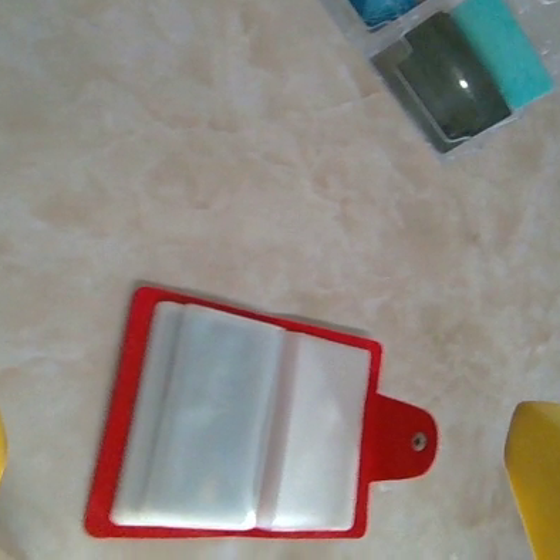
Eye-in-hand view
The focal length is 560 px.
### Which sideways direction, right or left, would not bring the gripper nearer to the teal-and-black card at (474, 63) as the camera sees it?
left

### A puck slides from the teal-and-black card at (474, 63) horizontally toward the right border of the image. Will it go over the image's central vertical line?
no

